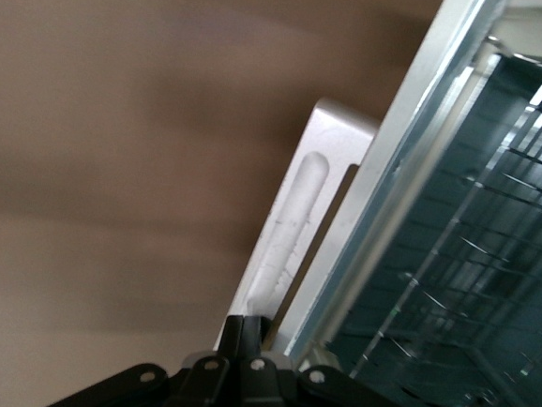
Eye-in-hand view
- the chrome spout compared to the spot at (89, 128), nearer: No chrome spout visible
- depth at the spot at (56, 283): 0.278 m
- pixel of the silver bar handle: (291, 224)
